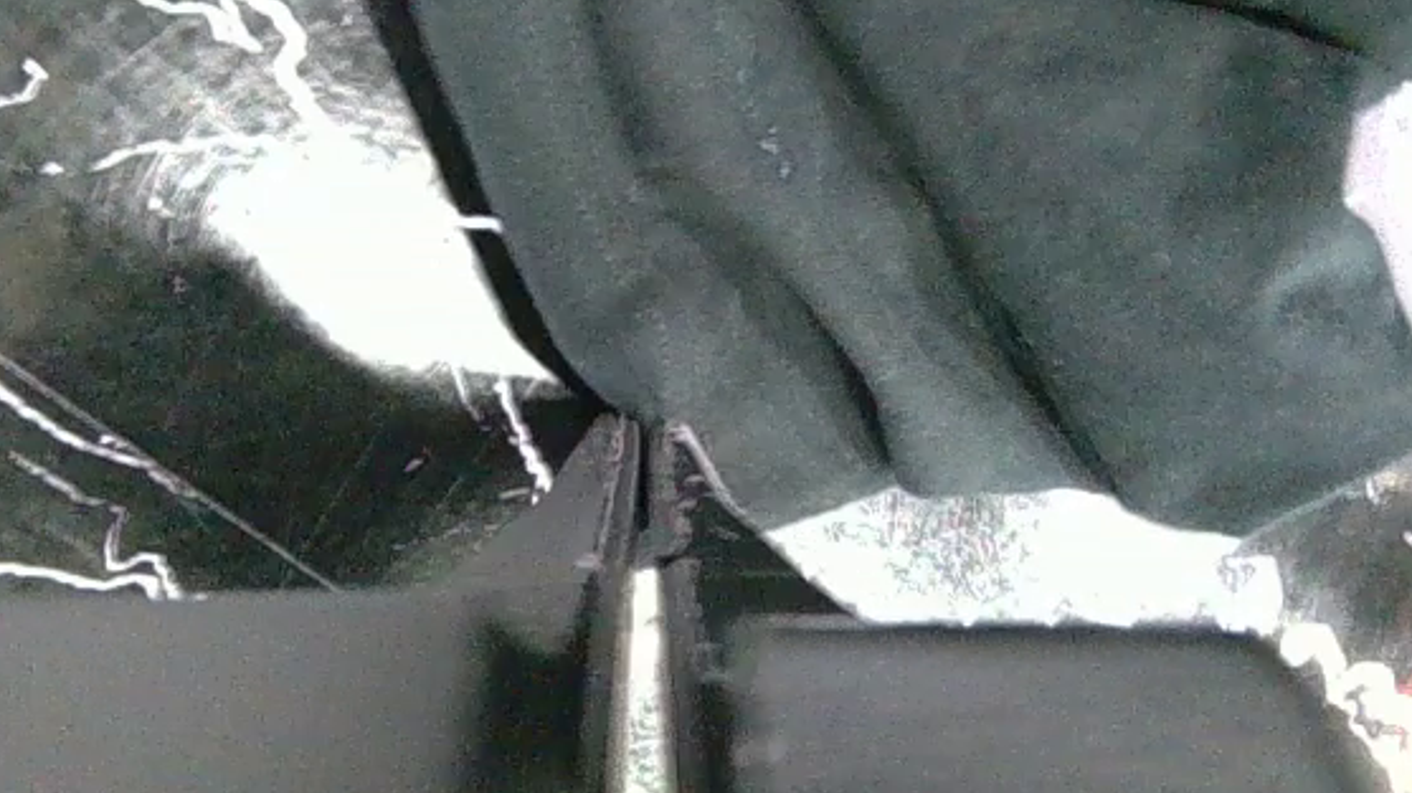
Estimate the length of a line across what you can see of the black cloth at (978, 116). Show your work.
True size ≈ 12.7 cm
Endpoints: (457, 116), (1352, 116)
Size in the image = 1352 - 457 = 895 px
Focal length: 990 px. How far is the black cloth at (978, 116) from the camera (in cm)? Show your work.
Distance from the camera = focal length · true size / size in the image = 990 · 12.7 / 895 = 14.0 cm
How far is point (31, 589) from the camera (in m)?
0.12
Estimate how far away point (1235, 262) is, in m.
0.13
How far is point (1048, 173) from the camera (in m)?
0.13
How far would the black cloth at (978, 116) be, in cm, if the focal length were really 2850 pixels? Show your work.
Distance from the camera = focal length · true size / size in the image = 2850 · 12.7 / 895 = 40.4 cm
